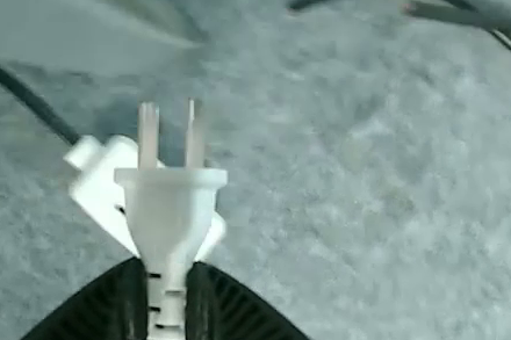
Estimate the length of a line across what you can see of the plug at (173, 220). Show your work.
Real span ≈ 2.1 cm
Endpoints: (129, 229), (214, 212)
Span in pixels = √((214 − 129)² + (229 − 212)²) = 87 px
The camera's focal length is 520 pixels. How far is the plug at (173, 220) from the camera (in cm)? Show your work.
Distance from the camera = focal length × real span ÷ span in pixels = 520 × 2.1 ÷ 87 = 12.6 cm
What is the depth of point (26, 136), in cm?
18.8
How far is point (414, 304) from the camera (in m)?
0.21
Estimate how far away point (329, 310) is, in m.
0.21
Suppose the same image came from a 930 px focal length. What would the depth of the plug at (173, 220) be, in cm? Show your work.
Distance from the camera = focal length × real span ÷ span in pixels = 930 × 2.1 ÷ 87 = 22.4 cm
